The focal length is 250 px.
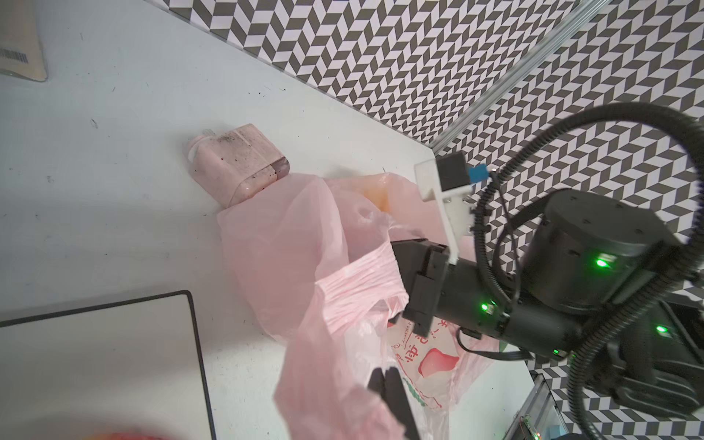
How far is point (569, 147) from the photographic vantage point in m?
0.627

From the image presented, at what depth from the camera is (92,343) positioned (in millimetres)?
174

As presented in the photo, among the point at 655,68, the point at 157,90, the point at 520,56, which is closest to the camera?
the point at 157,90

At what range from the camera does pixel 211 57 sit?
1.171 feet

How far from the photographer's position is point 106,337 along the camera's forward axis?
178mm

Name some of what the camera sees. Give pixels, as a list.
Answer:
- plastic bag [324,281]

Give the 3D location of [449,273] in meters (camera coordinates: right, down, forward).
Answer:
(0.060, 0.026, 0.209)

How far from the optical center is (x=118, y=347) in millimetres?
180

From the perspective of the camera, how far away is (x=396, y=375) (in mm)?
78

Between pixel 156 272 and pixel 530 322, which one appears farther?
pixel 156 272

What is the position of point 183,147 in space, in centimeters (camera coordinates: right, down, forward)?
(-22.2, -9.9, 27.9)

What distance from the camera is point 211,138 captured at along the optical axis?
0.816 feet

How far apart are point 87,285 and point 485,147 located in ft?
2.821

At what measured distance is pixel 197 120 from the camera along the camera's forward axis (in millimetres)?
306

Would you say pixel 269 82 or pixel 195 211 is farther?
pixel 269 82

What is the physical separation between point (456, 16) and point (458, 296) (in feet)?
1.900

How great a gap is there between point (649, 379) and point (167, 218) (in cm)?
40.8

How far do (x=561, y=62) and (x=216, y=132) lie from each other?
0.809 meters
